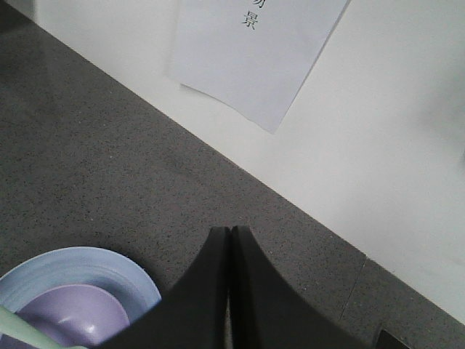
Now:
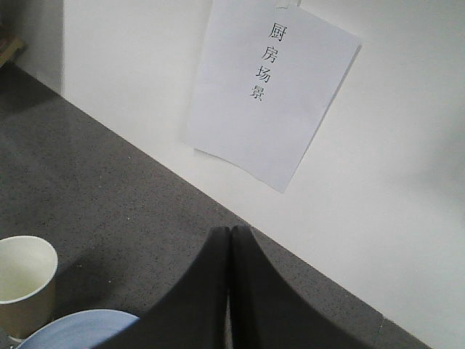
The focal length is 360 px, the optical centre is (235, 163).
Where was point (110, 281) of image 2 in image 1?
[92, 218]
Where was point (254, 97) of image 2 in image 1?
[247, 25]
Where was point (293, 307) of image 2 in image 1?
on the gripper
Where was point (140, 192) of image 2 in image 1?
[123, 129]
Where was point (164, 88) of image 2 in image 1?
[147, 13]
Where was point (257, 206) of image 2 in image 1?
[246, 146]
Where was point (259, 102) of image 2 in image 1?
[251, 31]
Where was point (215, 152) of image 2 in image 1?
[203, 88]
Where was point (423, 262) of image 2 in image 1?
[411, 205]
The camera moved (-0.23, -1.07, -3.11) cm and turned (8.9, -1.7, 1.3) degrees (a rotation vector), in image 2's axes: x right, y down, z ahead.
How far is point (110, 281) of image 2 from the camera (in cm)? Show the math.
In image 1: (92, 218)
Lens distortion: small
Without the rotation = (92, 218) rotated by (-8.9, 1.7, -1.3) degrees = (101, 279)
Parallax in x = 101 - 110 = -9 px, too small to triangulate
Depth by eye: about 56.5 cm
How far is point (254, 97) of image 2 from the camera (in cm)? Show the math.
In image 1: (247, 25)
Lens distortion: small
Without the rotation = (247, 25) rotated by (-8.9, 1.7, -1.3) degrees = (255, 86)
Parallax in y = 86 - 97 = -11 px
Pixels from centre = 86 - 163 = -77 px
Depth = (focal length * move down - pixels from centre * move ahead) / parallax = (360 * (-1.07) - (-77) * (-3.11)) / (-11) = (-385.2 - 239.47) / (-11) = -624.67 / (-11) = 56.8 cm
